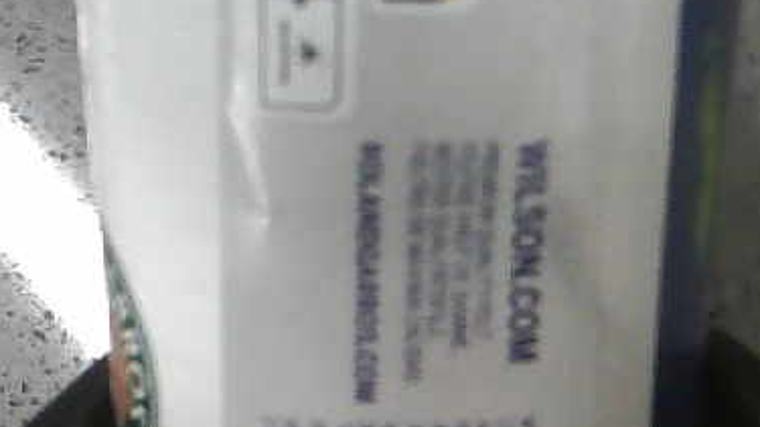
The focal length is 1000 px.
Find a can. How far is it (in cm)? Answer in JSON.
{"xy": [402, 86], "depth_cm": 7.2}
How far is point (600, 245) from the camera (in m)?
0.079
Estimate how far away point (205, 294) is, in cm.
7.6
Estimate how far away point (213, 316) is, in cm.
7.6
